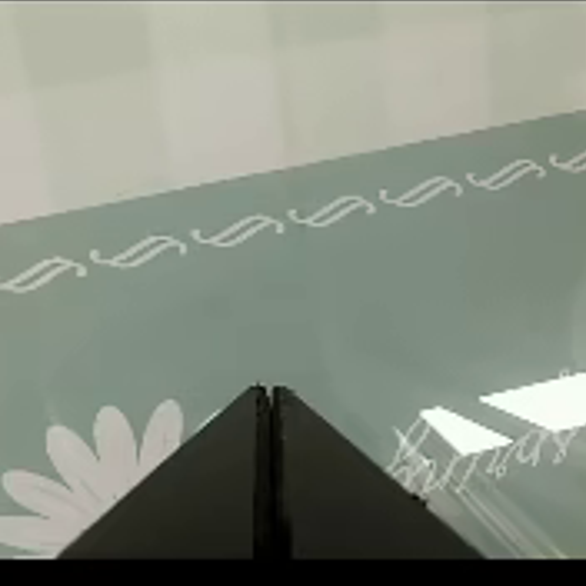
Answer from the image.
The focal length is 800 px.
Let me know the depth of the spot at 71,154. 25.6 cm
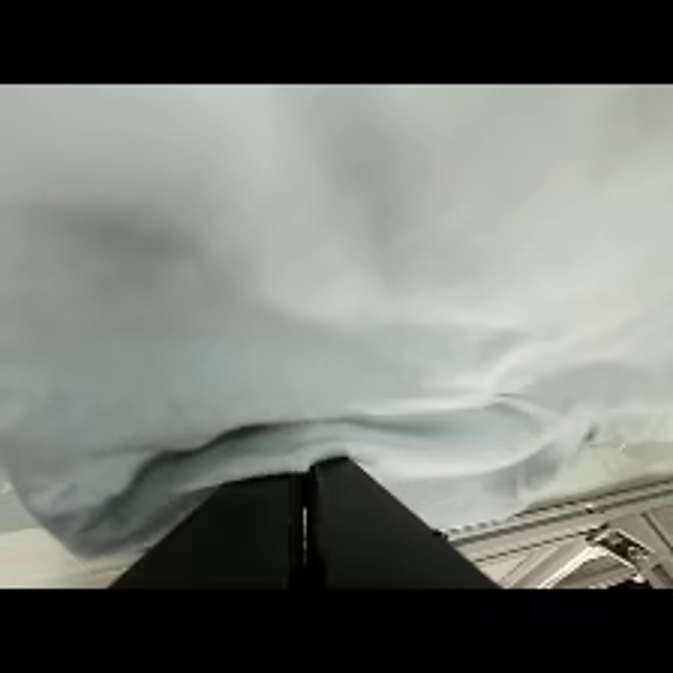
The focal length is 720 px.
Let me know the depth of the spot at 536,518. 36.3 cm
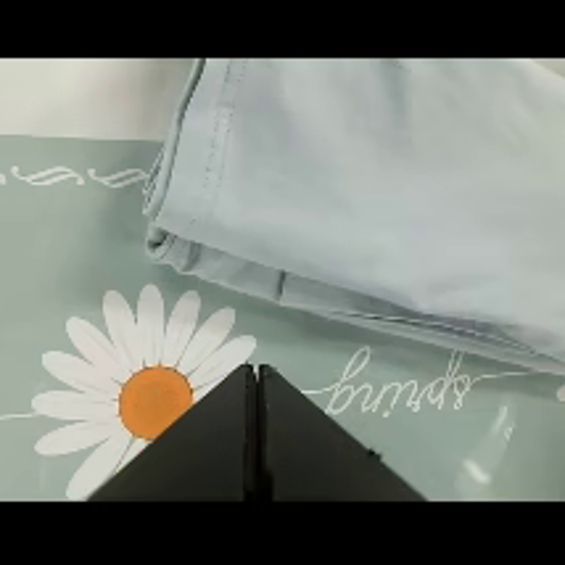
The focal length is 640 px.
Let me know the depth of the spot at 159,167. 31.6 cm
